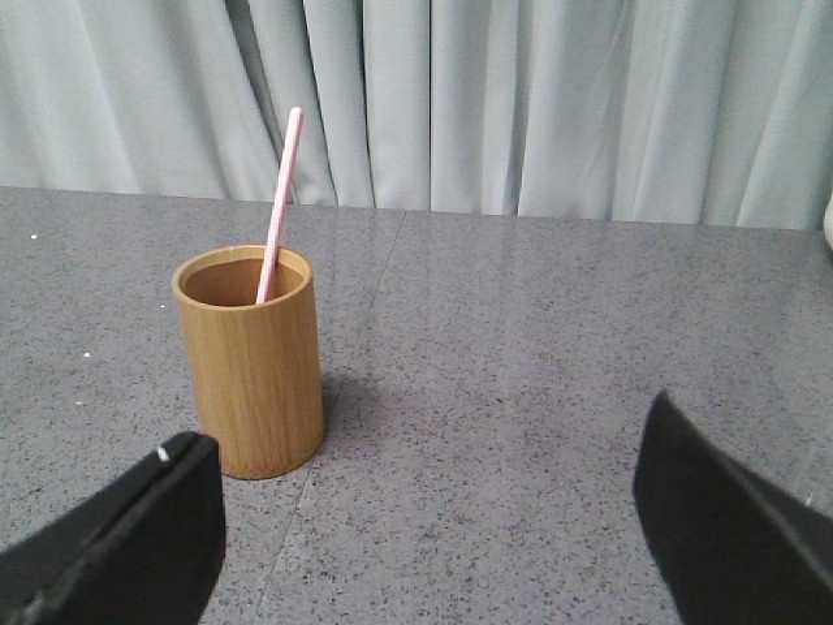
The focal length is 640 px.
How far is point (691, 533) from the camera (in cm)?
9.5
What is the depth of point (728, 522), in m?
0.085
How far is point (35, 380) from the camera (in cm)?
50.5
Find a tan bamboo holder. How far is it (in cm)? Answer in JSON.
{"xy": [253, 352], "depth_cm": 36.7}
